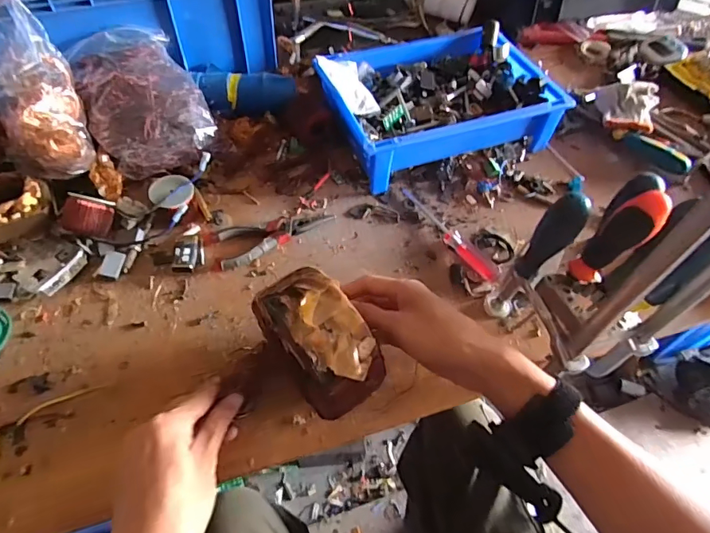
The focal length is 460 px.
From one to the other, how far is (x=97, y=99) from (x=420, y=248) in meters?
0.453

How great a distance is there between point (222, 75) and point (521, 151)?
0.454 meters

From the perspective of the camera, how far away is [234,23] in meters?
0.646

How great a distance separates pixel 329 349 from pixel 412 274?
0.218 meters

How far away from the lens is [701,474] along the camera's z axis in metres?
1.127

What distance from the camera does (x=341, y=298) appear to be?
0.382 meters

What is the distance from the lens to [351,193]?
0.621 meters

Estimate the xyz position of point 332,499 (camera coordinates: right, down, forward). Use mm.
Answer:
(-52, 522, 1086)

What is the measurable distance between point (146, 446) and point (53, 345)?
23.6 cm

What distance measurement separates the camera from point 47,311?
1.657ft

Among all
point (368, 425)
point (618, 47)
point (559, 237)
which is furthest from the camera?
point (618, 47)

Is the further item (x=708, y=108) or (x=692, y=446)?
(x=692, y=446)

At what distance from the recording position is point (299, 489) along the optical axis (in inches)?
42.79

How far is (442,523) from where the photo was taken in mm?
660

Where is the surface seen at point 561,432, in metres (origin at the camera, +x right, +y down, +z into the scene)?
(0.153, 0.122, 0.355)

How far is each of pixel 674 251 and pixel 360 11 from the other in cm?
81.8

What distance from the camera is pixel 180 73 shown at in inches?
23.70

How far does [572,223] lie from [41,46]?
2.014 feet

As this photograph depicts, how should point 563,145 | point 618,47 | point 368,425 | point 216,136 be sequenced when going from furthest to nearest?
point 618,47
point 563,145
point 216,136
point 368,425

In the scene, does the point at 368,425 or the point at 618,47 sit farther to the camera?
the point at 618,47

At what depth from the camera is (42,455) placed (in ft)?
1.416

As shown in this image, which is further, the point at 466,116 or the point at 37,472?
the point at 466,116

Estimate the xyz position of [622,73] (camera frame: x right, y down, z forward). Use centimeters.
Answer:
(45.8, -33.2, 77.6)
